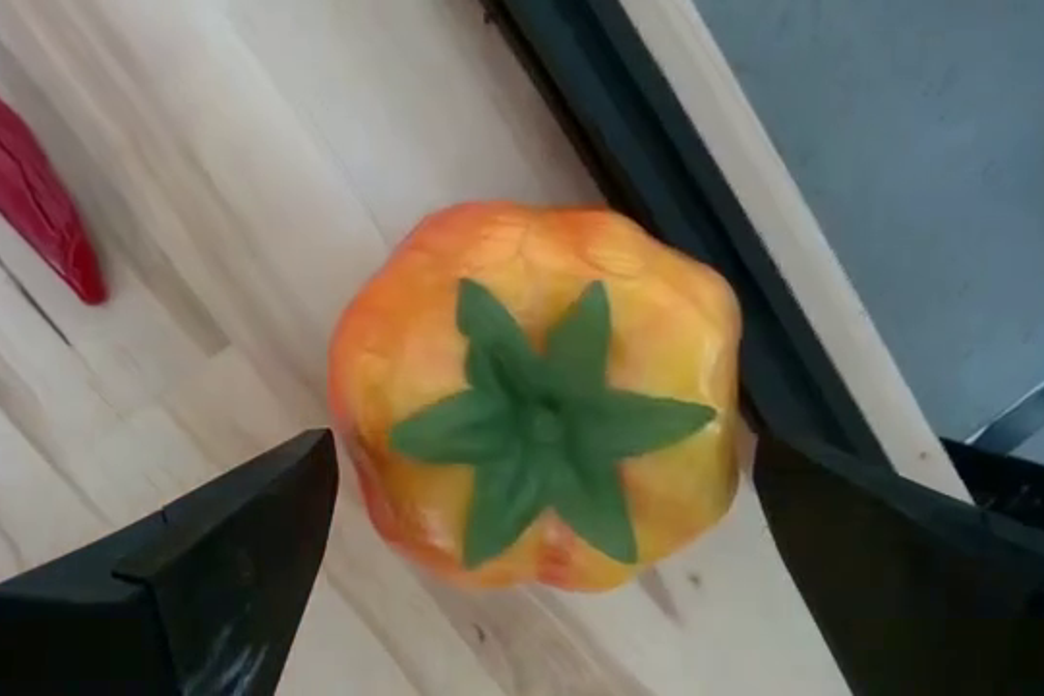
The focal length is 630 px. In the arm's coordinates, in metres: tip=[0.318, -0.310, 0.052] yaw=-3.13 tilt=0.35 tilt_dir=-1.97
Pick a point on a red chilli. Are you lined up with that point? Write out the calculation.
Red chilli: pixel (4, 159)
Where the gripper would land: (548, 458)
Offset right in the image ~ -0.110 m
Offset up in the image ~ 0.058 m
Image right, in the arm's axes = (cos(yaw), sin(yaw)) = (cos(-3.13), sin(-3.13)) = (-1.000, -0.012)
Image up, in the arm's axes = (-sin(yaw), cos(yaw)) = (0.012, -1.000)
Move = offset right * image right + offset up * image up = -0.110 * (-1.000, -0.012) + 0.058 * (0.012, -1.000) = (0.111, -0.057) m
Goal = tip + move = (0.318, -0.310) + (0.111, -0.057) = (0.429, -0.367) m
Length of the move = sqrt(0.111**2 + (-0.057)**2) = 0.125 m
Lined up (within 0.02 m)? 0.125 >= 0.02, so no
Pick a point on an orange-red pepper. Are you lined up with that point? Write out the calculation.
Orange-red pepper: pixel (538, 395)
Where the gripper would land: (548, 458)
Offset right in the image ~ -0.004 m
Offset up in the image ~ 0.011 m
Image right, in the arm's axes = (cos(yaw), sin(yaw)) = (cos(-3.13), sin(-3.13)) = (-1.000, -0.012)
Image up, in the arm's axes = (-sin(yaw), cos(yaw)) = (0.012, -1.000)
Move = offset right * image right + offset up * image up = -0.004 * (-1.000, -0.012) + 0.011 * (0.012, -1.000) = (0.004, -0.011) m
Goal = tip + move = (0.318, -0.310) + (0.004, -0.011) = (0.322, -0.321) m
Length of the move = sqrt(0.004**2 + (-0.011)**2) = 0.012 m
Lined up (within 0.02 m)? 0.012 < 0.02, so yes
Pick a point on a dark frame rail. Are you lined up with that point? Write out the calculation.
Dark frame rail: pixel (714, 209)
Where the gripper would land: (548, 458)
Offset right in the image ~ 0.047 m
Offset up in the image ~ 0.049 m
Image right, in the arm's axes = (cos(yaw), sin(yaw)) = (cos(-3.13), sin(-3.13)) = (-1.000, -0.012)
Image up, in the arm's axes = (-sin(yaw), cos(yaw)) = (0.012, -1.000)
Move = offset right * image right + offset up * image up = 0.047 * (-1.000, -0.012) + 0.049 * (0.012, -1.000) = (-0.046, -0.050) m
Goal = tip + move = (0.318, -0.310) + (-0.046, -0.050) = (0.272, -0.360) m
Length of the move = sqrt((-0.046)**2 + (-0.050)**2) = 0.068 m
Lined up (within 0.02 m)? 0.068 >= 0.02, so no
